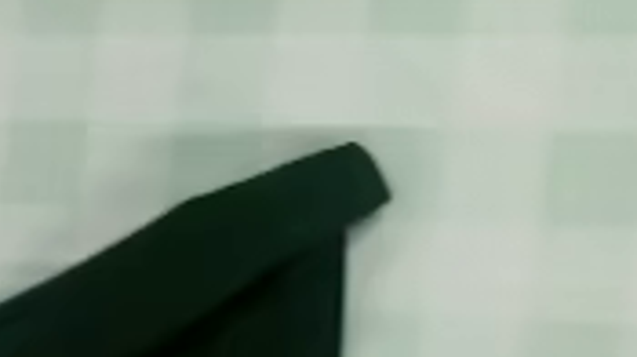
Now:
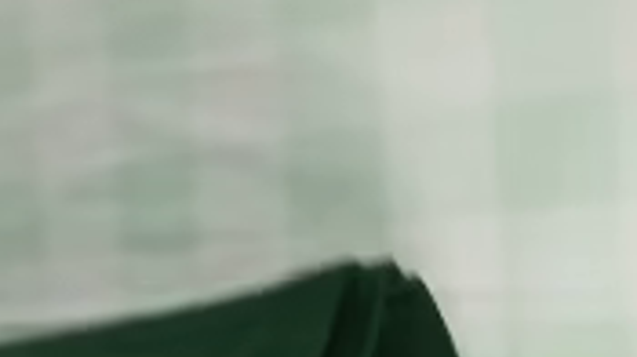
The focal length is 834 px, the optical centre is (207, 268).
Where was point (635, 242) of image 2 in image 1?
out of view
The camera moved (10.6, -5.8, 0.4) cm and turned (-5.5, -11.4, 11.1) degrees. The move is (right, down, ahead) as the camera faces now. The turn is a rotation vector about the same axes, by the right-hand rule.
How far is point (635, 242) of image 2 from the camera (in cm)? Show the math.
Same point in image 1: out of view, so can't triangulate
Depth by eye ≈ 27.3 cm
